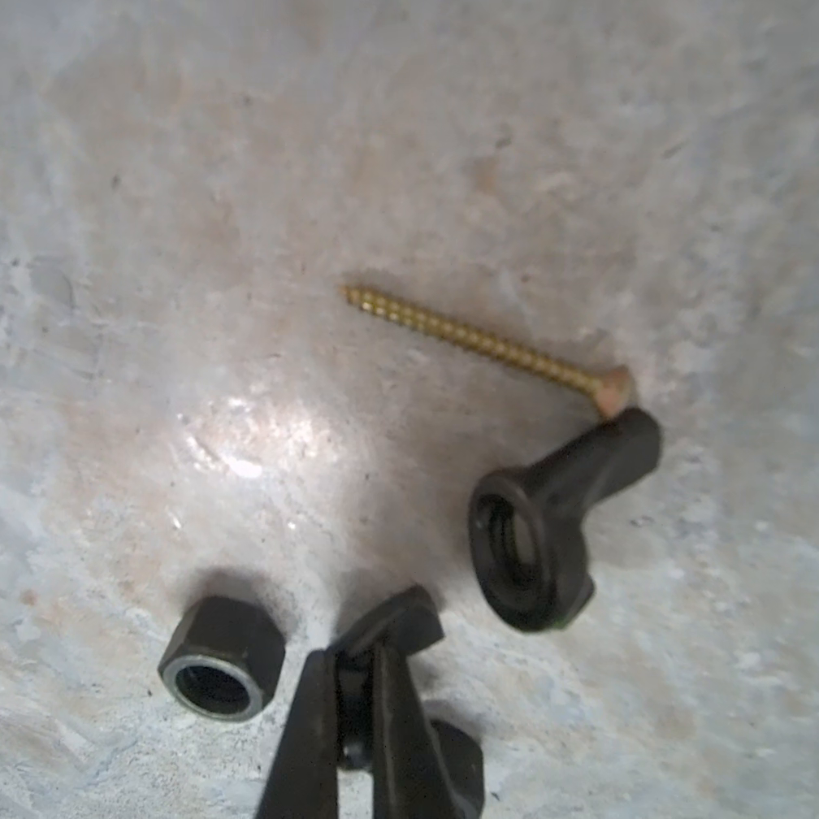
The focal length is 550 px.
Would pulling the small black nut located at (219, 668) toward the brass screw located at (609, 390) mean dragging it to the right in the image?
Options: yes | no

yes

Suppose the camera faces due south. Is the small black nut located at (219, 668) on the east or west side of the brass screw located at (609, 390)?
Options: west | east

east

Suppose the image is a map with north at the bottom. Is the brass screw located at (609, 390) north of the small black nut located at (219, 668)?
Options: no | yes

no

